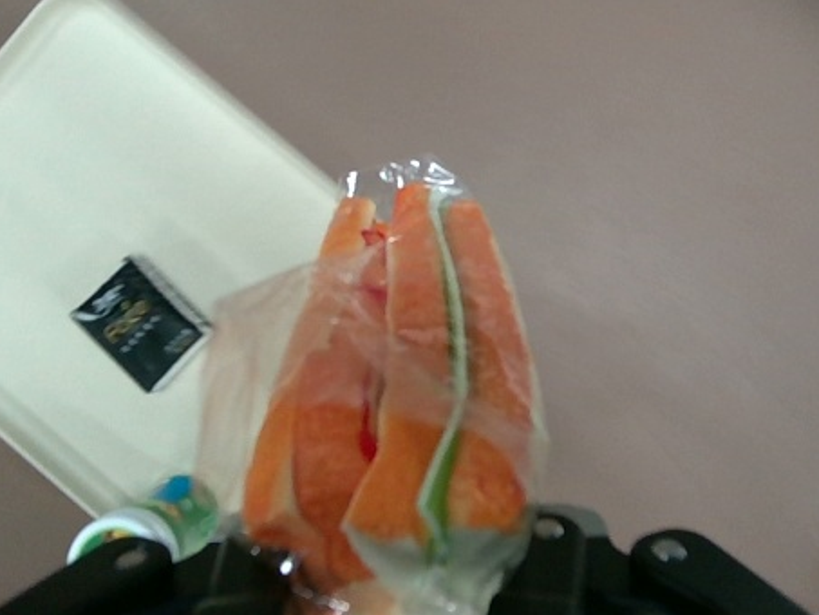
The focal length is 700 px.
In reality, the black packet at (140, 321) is 7 cm wide.
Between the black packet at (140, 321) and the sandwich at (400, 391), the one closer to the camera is the sandwich.
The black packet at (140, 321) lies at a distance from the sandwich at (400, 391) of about 37 cm.
